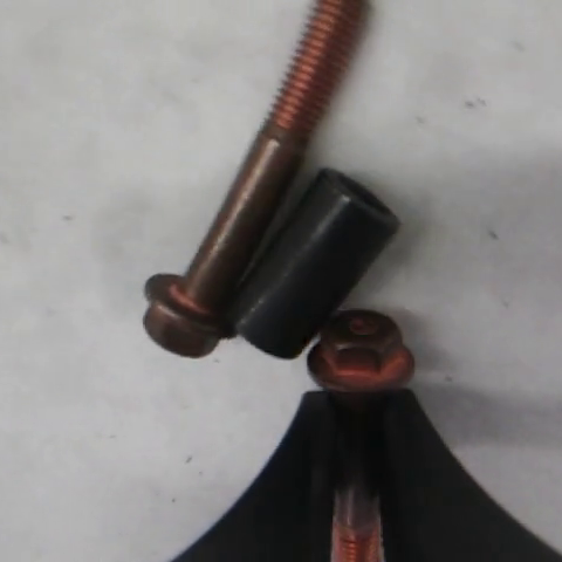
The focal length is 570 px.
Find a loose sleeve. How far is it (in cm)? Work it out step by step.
Pixel: (314, 264)
Edges: (256, 347), (365, 189)
Apparent size = √((365 − 256)² + (347 − 189)²) = 192 px
True size ≈ 3.5 cm
Depth = focal length × true size / apparent size = 570 × 3.5 / 192 = 10.4 cm
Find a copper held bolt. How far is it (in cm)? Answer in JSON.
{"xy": [361, 353], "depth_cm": 10.4}
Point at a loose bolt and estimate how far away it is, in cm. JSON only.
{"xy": [249, 199], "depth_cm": 10.5}
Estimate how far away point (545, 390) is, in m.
0.126
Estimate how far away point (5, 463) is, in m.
0.143
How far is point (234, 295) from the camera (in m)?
0.111
